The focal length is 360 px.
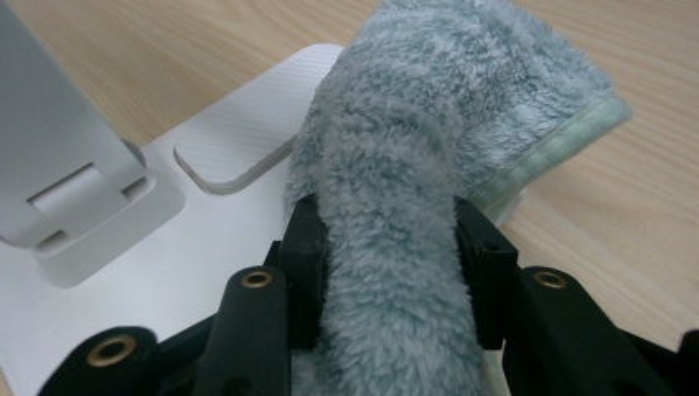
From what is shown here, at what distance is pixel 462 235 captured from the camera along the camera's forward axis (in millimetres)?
78

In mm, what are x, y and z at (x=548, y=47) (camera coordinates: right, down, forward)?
(50, -38, 90)

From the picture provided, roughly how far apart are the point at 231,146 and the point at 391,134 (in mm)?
88

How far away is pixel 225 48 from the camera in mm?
209

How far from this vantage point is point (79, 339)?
119 mm

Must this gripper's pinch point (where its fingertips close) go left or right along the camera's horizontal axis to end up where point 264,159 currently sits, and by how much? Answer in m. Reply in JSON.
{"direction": "left", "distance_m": 0.043}

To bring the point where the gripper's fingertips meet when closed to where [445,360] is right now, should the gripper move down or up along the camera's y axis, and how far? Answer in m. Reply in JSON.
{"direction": "down", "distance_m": 0.021}

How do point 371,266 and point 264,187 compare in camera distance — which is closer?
point 371,266

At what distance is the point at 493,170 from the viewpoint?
92 millimetres

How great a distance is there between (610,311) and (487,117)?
85 mm

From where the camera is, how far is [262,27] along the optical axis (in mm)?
220

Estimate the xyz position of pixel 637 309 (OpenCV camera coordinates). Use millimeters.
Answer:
(98, 38, 120)

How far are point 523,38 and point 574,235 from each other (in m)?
0.084

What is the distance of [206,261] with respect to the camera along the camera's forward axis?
0.427 feet

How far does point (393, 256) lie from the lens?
70 mm

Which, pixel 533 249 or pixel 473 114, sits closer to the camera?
pixel 473 114

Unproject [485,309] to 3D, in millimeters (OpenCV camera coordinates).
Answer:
(27, 22, 71)

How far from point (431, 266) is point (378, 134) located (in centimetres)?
3.2

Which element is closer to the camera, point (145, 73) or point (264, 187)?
point (264, 187)

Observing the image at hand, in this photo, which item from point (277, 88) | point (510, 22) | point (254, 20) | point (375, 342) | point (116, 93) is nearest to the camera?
point (375, 342)

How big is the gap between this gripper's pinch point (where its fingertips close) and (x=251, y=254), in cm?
5.1

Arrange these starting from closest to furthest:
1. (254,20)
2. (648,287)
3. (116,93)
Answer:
(648,287) < (116,93) < (254,20)

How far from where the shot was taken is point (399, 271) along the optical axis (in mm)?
68

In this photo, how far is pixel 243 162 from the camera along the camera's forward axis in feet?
0.471

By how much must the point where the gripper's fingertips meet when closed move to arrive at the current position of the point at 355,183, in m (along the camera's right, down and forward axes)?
(-0.007, -0.010, -0.033)

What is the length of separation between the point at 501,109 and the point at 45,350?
0.520 feet
